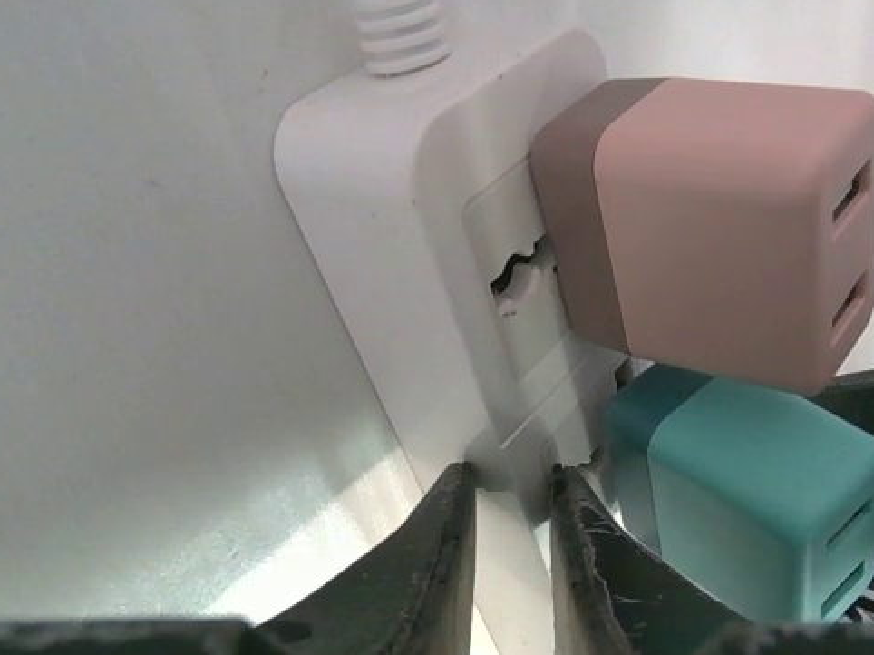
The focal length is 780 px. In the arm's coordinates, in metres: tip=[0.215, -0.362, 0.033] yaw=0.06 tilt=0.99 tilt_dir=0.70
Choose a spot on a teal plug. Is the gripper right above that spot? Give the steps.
Teal plug: pixel (755, 479)
Spot straight below the gripper: (423, 446)
Offset right in the picture ≈ 0.010 m
Offset up in the picture ≈ 0.010 m, ignoring height (the point only appears below the landing spot because of the viewpoint)
Picture right, in the arm's axes = (cos(yaw), sin(yaw)) = (cos(0.06), sin(0.06)) = (0.998, 0.060)
Picture up, in the arm's axes = (-sin(yaw), cos(yaw)) = (-0.060, 0.998)
Move = offset right × picture right + offset up × picture up = 0.010 × (0.998, 0.060) + 0.010 × (-0.060, 0.998) = (0.009, 0.011) m
Goal = tip + move = (0.215, -0.362) + (0.009, 0.011) = (0.224, -0.351) m
Length of the move = √(0.009² + 0.011²) = 0.014 m
Lined up (within 0.02 m)? 0.014 < 0.02, so yes
